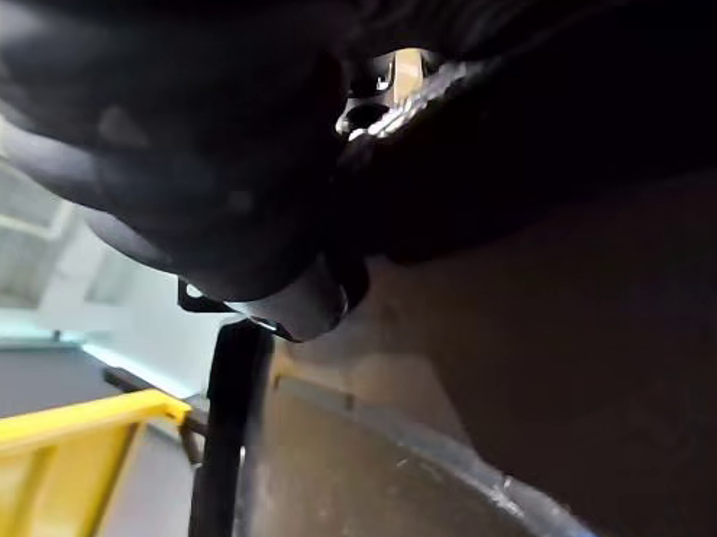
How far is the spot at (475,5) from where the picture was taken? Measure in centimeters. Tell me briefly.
It's roughly 5.8 centimetres from the lens.
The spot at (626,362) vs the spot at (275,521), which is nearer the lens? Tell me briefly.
The spot at (626,362) is closer.
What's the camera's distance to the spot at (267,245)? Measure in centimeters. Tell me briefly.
Depth: 7.2 centimetres.
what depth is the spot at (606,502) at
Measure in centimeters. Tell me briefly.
About 7.8 centimetres.
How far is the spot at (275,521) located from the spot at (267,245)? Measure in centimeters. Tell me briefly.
Looks like 11.6 centimetres.
